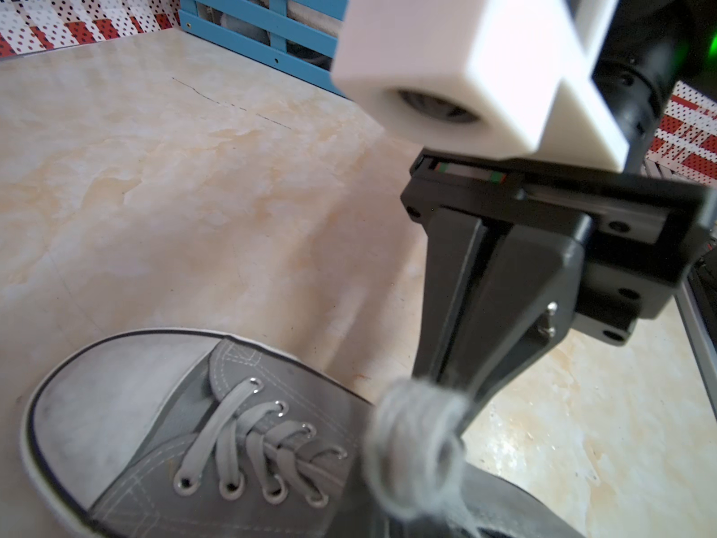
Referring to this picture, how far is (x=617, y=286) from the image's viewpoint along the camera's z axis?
0.334 ft

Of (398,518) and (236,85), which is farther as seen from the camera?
(236,85)

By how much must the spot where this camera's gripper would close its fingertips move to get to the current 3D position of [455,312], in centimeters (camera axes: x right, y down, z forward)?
(2.5, -3.5, 0.6)

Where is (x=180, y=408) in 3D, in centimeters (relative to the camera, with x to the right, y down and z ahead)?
(-7.2, 5.3, 13.1)

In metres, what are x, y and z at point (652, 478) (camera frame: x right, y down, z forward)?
(0.197, 0.131, 0.186)

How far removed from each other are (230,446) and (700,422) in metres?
0.338

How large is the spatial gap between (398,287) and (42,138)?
308mm

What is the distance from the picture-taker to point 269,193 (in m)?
0.278

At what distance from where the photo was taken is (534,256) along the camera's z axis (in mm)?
90

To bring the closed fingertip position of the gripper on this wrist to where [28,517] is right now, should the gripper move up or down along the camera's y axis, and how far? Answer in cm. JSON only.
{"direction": "down", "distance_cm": 4.5}

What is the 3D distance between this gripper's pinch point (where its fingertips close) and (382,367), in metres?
0.106

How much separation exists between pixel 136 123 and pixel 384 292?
0.907ft

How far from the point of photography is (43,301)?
19.0cm

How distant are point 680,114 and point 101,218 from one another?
0.805 meters

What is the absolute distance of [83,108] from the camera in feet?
0.981

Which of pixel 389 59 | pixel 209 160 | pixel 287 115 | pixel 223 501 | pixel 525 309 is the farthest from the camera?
pixel 287 115

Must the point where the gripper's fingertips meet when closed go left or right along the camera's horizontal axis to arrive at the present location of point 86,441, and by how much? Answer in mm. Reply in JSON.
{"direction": "left", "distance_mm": 108}

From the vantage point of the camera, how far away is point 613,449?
193mm

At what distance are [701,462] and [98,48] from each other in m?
0.673

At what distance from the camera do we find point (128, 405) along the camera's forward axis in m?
0.129

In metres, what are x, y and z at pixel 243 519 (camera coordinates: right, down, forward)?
(-0.040, 0.083, 0.112)

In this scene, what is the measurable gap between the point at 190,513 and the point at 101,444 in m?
0.042

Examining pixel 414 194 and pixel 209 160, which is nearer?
pixel 414 194

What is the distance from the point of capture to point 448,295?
0.337 feet

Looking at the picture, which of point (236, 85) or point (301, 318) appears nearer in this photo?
point (301, 318)

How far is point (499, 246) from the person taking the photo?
0.098 meters

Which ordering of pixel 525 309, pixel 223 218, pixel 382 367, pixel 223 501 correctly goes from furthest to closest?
pixel 223 218 > pixel 382 367 > pixel 223 501 > pixel 525 309
